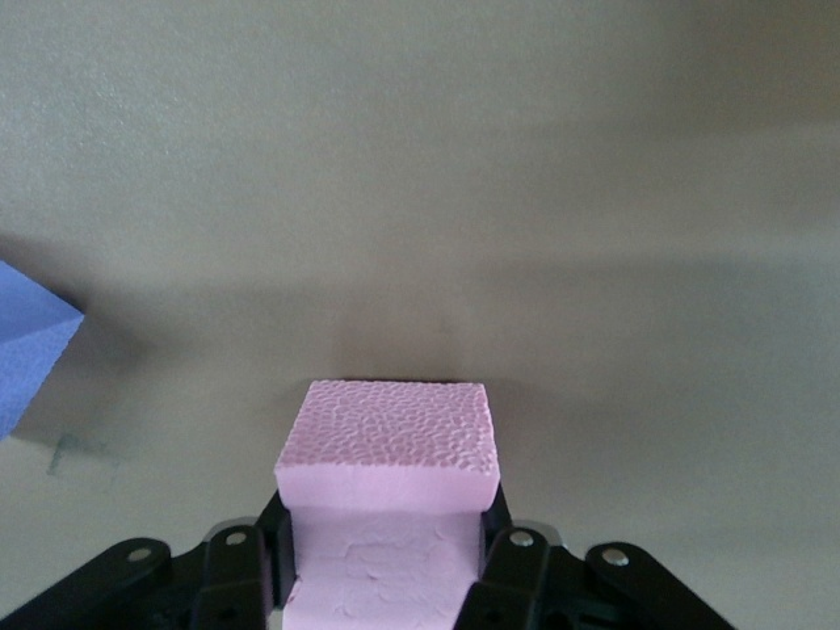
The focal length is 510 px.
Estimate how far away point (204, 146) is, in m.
0.170
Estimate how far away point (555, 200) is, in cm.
17.7
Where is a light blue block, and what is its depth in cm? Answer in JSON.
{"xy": [40, 324], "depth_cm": 16.4}
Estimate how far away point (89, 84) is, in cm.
16.4
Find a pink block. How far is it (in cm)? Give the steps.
Location: (386, 471)
Opposite edges: (286, 505), (490, 505)
Size in the image = 490 - 286 = 204 px
Real size ~ 5.3 cm
Depth = focal length * real size / size in the image = 510 * 5.3 / 204 = 13.2 cm
